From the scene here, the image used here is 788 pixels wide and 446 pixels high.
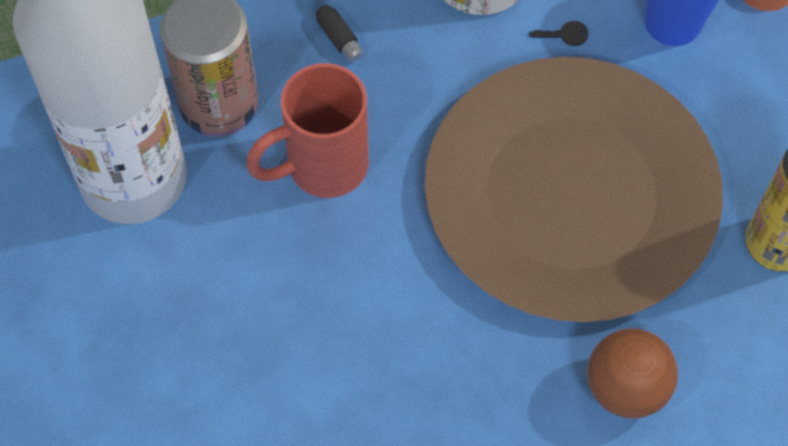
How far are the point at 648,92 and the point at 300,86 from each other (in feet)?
0.956

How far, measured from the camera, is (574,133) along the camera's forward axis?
1.221 m

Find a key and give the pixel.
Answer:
(565, 33)

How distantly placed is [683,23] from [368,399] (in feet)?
1.332

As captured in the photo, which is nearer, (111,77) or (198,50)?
(111,77)

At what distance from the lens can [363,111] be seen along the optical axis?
111.9 cm

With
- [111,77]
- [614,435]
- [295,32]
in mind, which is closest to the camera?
[111,77]

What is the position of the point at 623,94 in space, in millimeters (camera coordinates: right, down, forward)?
(189, -106, 1226)

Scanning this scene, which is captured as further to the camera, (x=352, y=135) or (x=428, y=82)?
(x=428, y=82)

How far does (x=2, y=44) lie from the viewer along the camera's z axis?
1.812 metres

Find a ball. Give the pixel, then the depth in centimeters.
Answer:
[632,373], 106.7 centimeters

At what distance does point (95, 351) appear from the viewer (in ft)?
3.744

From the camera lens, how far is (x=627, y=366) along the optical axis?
3.504 feet

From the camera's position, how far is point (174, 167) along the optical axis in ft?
3.807

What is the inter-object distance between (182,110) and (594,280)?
0.358 meters

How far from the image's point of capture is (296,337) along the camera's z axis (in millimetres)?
1147

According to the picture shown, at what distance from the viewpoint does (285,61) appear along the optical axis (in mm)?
1255

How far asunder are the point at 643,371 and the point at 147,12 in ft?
3.282

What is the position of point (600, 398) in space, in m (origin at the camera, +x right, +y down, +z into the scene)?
(0.151, 0.128, 1.086)
